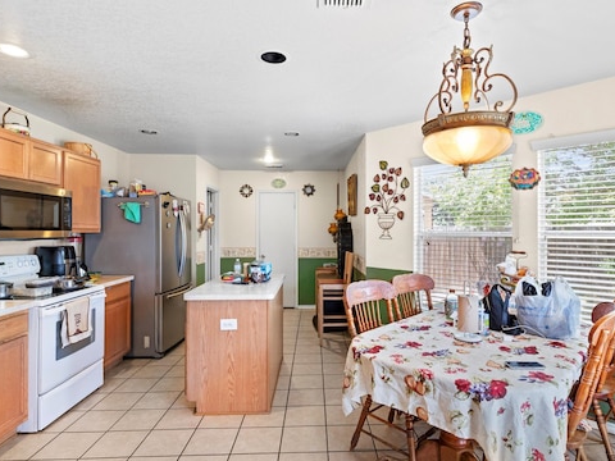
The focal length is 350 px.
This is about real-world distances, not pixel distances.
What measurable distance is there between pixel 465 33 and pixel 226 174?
484 cm

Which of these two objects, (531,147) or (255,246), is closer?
(531,147)

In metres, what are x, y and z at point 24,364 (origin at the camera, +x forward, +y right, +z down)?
(2.38, -1.80, 0.86)

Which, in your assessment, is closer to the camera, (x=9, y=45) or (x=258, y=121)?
(x=9, y=45)

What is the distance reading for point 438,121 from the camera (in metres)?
1.52

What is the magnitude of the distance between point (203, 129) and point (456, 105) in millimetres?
2407

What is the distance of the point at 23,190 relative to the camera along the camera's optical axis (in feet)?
8.82

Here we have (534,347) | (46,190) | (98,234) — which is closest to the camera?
(534,347)

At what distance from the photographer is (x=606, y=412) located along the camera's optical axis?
218cm

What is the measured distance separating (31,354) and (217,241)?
349 cm

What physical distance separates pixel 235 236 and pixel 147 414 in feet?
11.6

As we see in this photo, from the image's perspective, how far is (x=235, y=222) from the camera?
19.5 ft

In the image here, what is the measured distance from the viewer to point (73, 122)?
3.43 m

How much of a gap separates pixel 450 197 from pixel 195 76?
2.30m

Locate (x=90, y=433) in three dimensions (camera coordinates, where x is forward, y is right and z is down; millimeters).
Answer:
(2430, -1433, 1349)

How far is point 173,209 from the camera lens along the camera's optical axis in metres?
3.99

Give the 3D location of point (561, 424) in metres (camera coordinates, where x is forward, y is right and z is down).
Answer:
(1.22, 0.93, 0.71)

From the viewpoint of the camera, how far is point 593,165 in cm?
230

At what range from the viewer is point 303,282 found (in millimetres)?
5940

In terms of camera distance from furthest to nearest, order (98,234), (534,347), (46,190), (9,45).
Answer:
(98,234)
(46,190)
(9,45)
(534,347)

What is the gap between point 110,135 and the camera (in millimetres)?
3833

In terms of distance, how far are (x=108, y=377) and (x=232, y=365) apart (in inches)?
60.6

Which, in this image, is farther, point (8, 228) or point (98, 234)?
point (98, 234)
